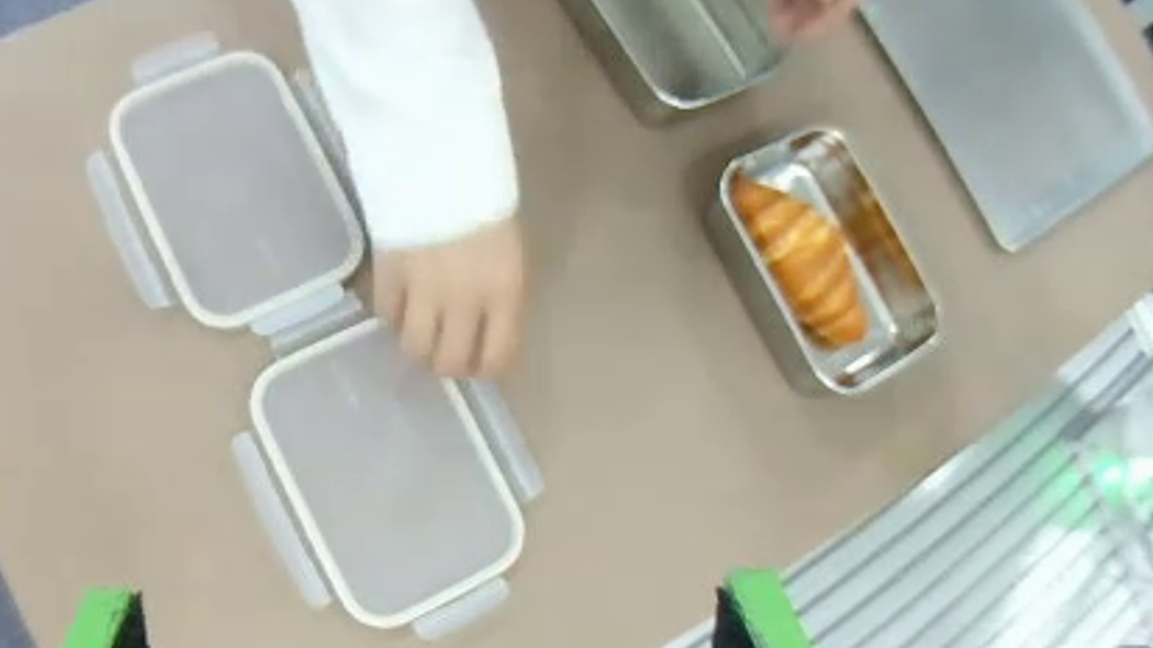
Laying a cloth over one half of the frame, left or right, which half leaves the lid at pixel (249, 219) covered?
a: right
b: left
b
Would moving the gripper leftward in the image take it from the croissant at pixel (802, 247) toward the lid?
a: no
b: yes
b
